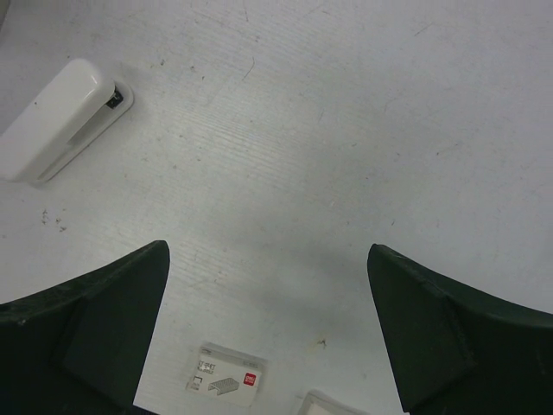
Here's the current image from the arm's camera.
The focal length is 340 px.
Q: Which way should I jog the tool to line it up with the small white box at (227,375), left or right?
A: Left.
